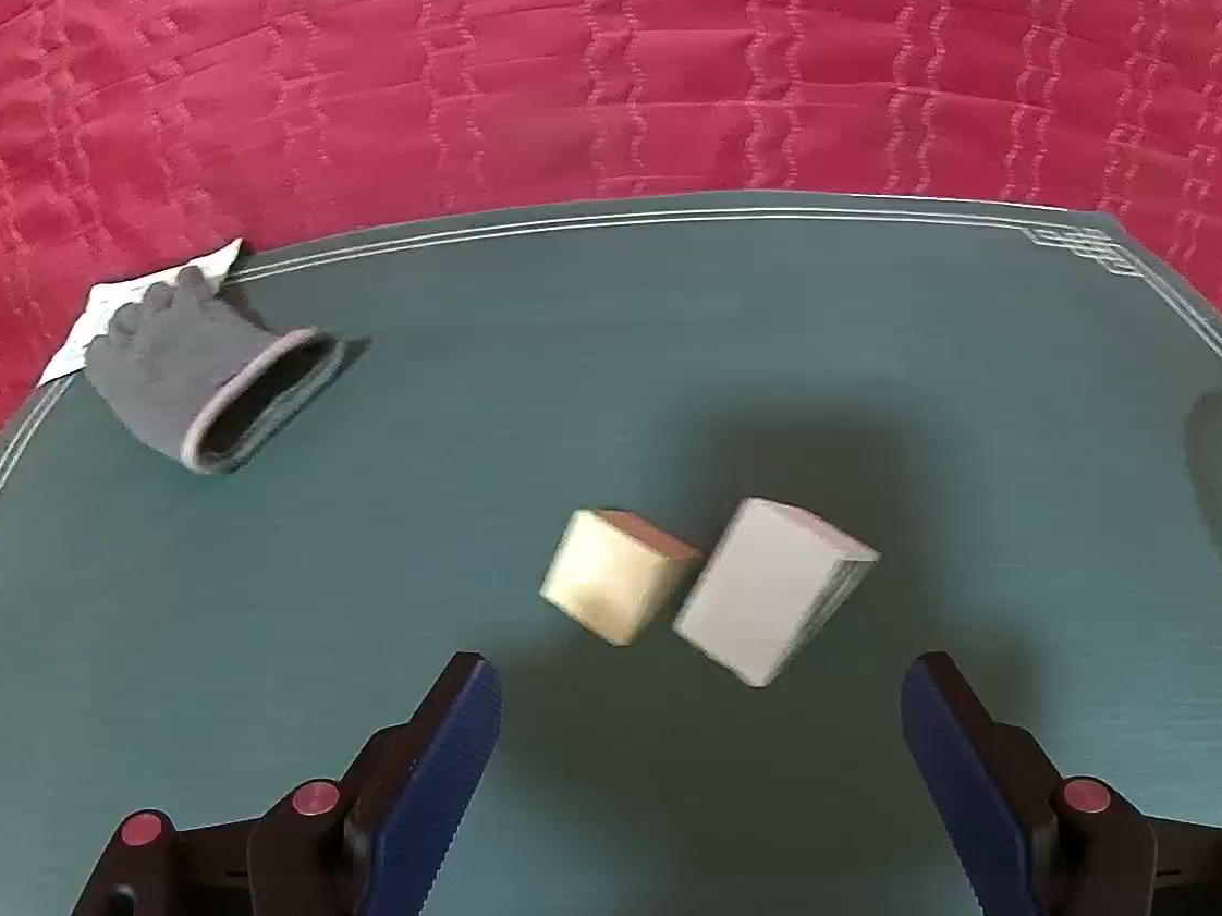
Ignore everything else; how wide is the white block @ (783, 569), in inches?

In reality, the white block @ (783, 569) is 1.3 in wide.

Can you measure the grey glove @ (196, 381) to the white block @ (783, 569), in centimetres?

In the real scene, the grey glove @ (196, 381) and the white block @ (783, 569) are separated by 26.7 cm, point to point.

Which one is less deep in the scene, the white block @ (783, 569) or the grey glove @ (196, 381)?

Looking at the white block @ (783, 569) and the grey glove @ (196, 381), what sits nearer the lens is the white block.

